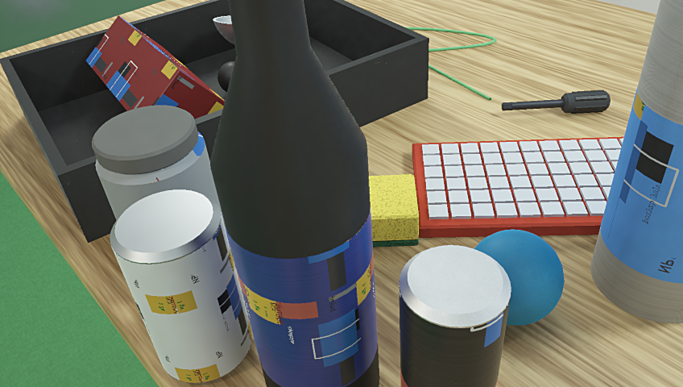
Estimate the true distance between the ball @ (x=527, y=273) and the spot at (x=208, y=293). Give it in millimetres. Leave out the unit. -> 203
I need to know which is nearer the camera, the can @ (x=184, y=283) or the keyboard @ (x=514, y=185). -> can
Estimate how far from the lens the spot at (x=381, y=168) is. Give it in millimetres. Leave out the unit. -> 583
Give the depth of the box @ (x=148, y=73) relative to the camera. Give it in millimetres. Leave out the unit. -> 604
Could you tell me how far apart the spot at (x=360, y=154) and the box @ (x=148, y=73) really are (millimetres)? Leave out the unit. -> 408
